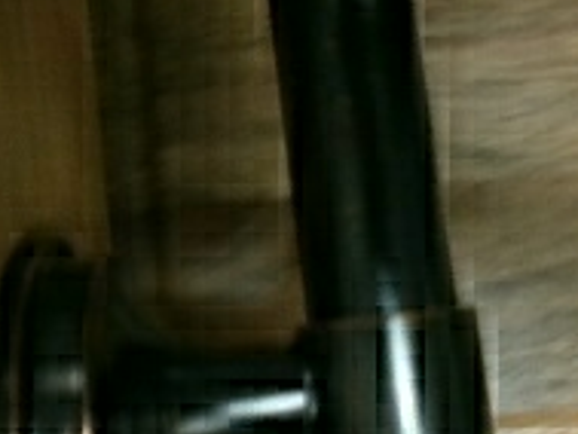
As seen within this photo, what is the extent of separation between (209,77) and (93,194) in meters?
0.037

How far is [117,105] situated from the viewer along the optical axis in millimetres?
204

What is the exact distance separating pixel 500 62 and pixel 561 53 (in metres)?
0.014

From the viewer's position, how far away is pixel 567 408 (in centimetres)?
19.9

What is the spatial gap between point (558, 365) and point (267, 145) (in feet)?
0.253

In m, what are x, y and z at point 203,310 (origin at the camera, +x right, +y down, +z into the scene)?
(-0.018, 0.020, 0.200)

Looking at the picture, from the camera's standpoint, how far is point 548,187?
202 millimetres

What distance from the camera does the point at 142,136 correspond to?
0.203 metres

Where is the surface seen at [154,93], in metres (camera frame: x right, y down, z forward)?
(-0.029, -0.027, 0.204)

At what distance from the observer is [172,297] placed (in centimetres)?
20.0

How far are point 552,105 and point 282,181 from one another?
61mm

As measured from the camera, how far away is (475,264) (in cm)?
20.1

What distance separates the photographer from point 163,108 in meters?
0.204

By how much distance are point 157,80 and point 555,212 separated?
9.0 cm

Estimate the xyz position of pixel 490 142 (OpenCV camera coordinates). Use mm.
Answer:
(44, -16, 203)

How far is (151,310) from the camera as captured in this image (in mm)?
199

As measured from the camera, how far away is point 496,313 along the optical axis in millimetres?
200

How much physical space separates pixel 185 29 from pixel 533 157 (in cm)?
8.1
